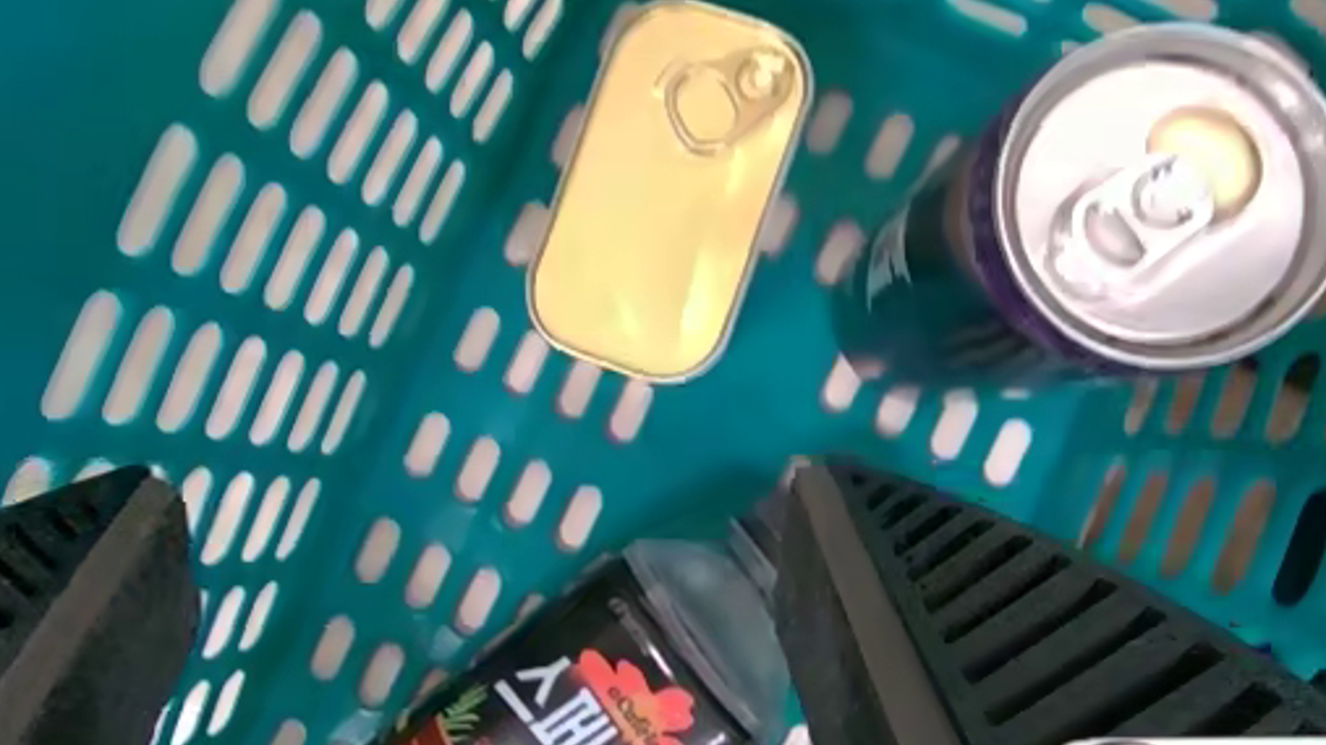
the flat gold tin longest visible dimension: 10 cm
closer: the flat gold tin or the dark drink can: the dark drink can
the flat gold tin est. width: 5 cm
